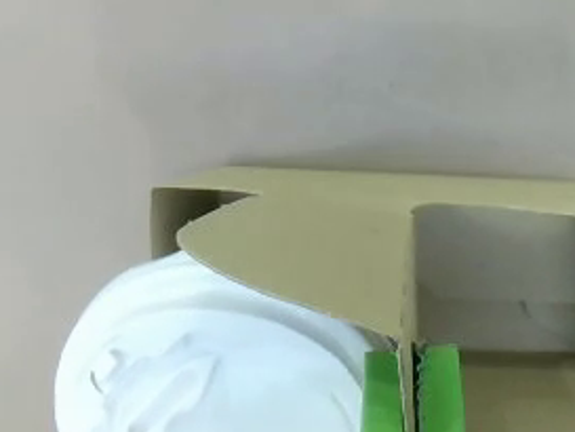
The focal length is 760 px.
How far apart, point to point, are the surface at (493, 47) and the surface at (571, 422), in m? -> 0.17 m
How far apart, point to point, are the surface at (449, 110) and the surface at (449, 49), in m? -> 0.03 m
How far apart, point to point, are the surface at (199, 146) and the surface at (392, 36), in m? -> 0.10 m
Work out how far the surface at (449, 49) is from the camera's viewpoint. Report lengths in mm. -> 323 mm
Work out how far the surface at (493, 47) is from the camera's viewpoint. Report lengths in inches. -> 13 in
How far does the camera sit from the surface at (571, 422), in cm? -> 30 cm
